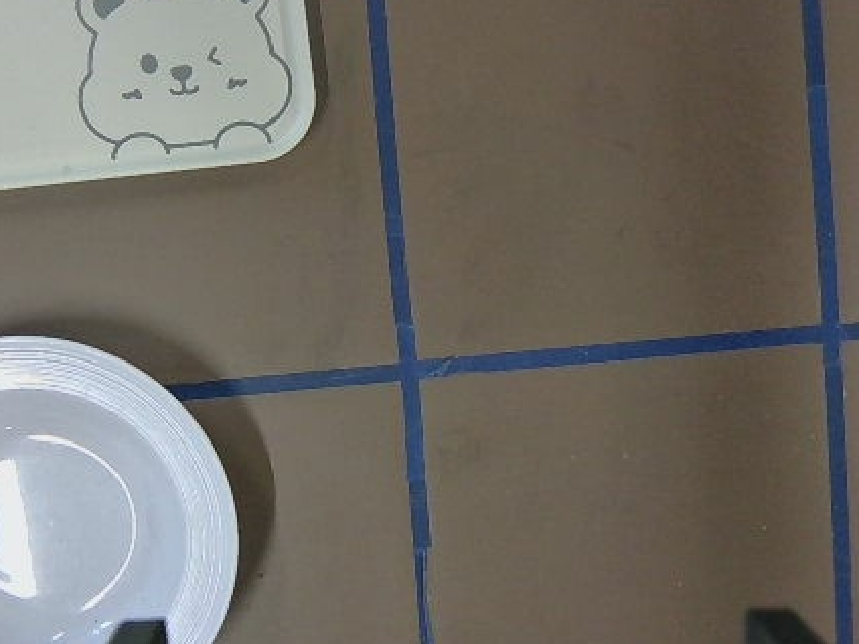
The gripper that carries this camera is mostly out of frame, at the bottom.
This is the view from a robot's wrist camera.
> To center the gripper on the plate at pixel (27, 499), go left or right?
Going by the photo, left.
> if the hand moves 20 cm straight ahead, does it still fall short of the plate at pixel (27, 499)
Yes
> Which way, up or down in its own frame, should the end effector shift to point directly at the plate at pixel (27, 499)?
Move the gripper down.
